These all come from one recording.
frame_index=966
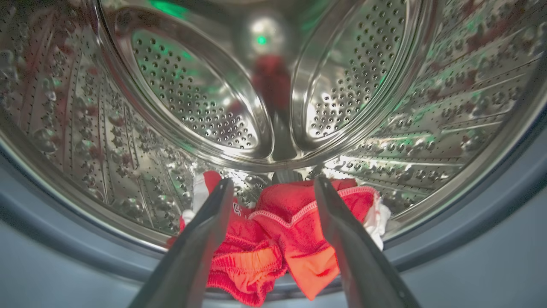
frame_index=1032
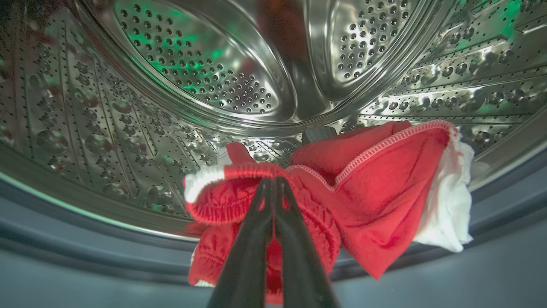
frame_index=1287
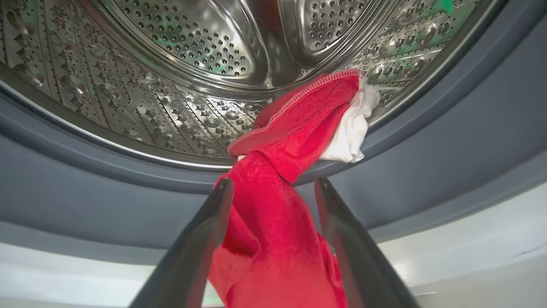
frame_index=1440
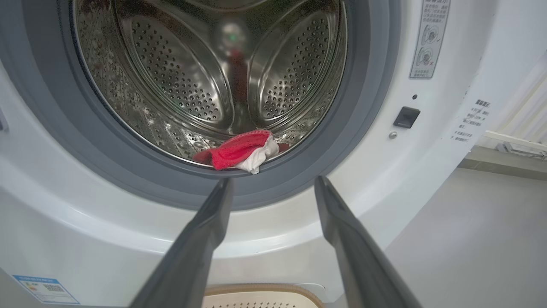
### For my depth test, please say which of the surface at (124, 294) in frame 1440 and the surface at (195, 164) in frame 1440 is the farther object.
the surface at (124, 294) in frame 1440

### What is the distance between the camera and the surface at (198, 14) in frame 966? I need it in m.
0.296 m

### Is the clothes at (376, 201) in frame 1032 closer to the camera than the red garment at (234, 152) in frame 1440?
yes

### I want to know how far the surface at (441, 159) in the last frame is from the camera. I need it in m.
0.235 m

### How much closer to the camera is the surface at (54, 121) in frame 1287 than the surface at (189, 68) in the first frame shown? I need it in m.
0.199 m

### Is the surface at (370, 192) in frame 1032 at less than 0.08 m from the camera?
no

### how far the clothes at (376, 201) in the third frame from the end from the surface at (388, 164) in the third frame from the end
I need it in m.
0.024 m

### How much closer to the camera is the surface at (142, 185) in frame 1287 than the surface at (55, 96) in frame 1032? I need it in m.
0.056 m

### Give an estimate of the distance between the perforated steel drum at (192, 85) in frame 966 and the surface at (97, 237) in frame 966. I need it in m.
0.288 m

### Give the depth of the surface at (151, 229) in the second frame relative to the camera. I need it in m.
0.143 m

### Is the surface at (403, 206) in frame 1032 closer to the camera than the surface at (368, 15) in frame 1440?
yes

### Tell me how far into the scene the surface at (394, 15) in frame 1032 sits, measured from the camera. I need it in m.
0.274 m

